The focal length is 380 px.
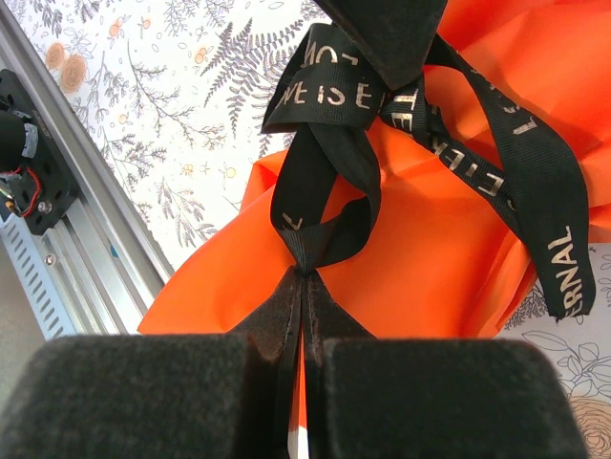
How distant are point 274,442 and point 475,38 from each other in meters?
0.186

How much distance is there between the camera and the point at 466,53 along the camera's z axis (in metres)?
0.169

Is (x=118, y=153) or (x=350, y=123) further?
(x=118, y=153)

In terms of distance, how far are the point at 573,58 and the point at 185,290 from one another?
18.2 centimetres

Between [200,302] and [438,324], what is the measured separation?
0.098 m

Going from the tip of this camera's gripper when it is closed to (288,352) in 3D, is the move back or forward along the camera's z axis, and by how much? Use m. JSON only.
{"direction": "back", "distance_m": 0.080}

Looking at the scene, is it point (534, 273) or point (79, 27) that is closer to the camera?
point (534, 273)

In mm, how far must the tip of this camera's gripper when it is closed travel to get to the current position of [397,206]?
55

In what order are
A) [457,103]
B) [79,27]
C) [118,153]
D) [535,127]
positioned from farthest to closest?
[79,27], [118,153], [457,103], [535,127]

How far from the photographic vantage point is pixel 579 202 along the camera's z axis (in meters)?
0.139

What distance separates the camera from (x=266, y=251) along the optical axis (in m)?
0.150

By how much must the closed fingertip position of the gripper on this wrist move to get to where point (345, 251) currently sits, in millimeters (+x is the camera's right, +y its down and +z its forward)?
(17, -10, 2)

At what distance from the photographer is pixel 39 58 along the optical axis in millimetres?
407

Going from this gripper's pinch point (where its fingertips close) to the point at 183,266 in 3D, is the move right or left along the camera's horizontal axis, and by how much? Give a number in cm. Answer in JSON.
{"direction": "left", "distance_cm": 5.2}

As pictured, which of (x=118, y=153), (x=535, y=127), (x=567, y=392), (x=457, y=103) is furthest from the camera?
(x=118, y=153)

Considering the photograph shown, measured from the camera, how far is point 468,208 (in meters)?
0.161

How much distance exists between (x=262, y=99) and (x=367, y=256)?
17.3 centimetres

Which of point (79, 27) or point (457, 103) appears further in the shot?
point (79, 27)

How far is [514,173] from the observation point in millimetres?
137

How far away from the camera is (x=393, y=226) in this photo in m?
0.165

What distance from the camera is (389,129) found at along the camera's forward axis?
0.556 ft

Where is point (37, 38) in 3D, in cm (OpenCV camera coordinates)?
(-29.7, -20.8, 41.0)

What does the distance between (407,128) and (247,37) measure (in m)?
0.193

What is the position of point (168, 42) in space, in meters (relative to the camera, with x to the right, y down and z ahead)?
(-0.122, -0.163, 0.328)

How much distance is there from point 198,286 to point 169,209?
174 mm

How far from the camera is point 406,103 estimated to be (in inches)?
6.05

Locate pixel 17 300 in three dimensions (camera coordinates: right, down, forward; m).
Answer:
(-0.298, 0.075, 0.382)
